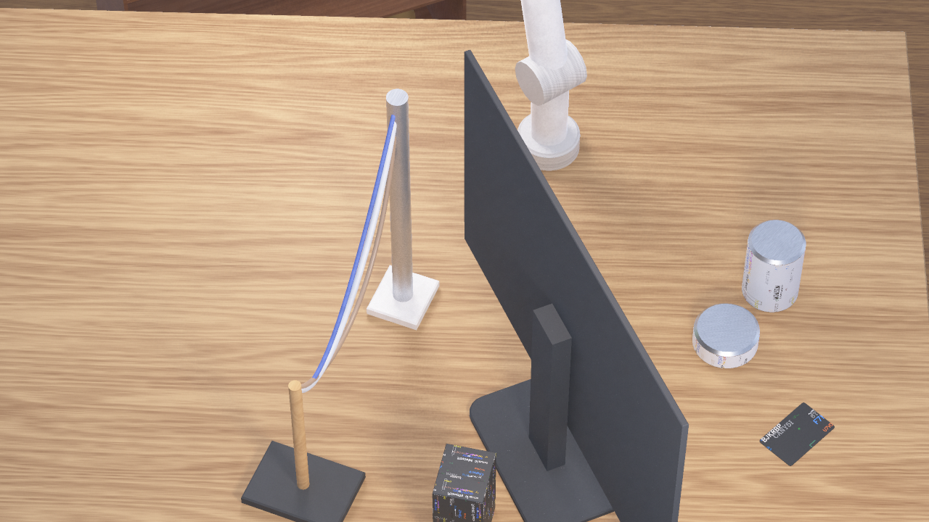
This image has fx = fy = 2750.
camera range to the box = 3.3 m.
